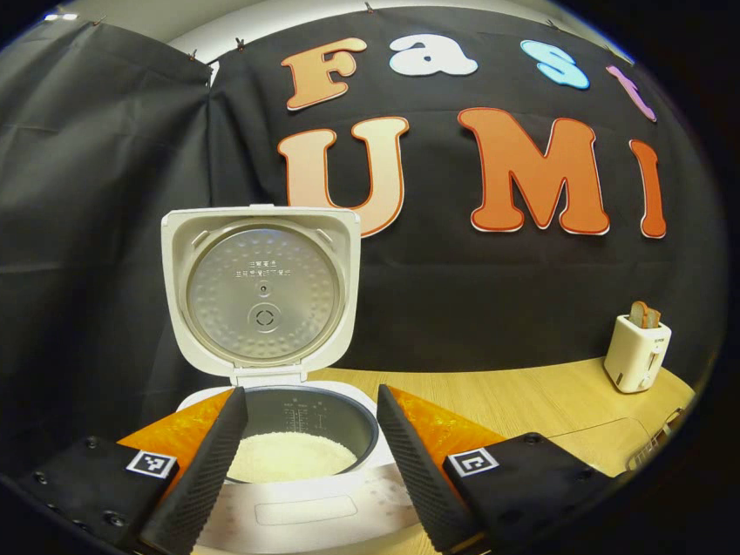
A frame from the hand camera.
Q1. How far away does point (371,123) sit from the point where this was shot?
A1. I'd estimate 22.9 in.

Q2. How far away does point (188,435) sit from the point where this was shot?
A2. I'd estimate 3.0 in.

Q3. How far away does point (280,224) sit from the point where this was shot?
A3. I'd estimate 12.0 in.

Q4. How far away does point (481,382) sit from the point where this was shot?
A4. I'd estimate 24.4 in.

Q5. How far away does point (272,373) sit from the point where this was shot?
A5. I'd estimate 13.6 in.

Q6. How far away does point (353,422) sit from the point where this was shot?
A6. I'd estimate 11.7 in.

